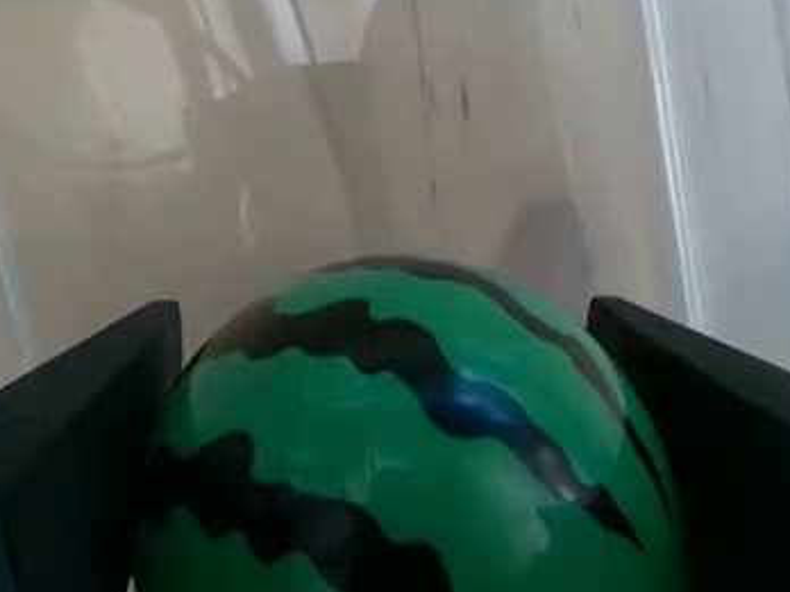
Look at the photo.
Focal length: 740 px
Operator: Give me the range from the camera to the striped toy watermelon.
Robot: Maybe 6.5cm.
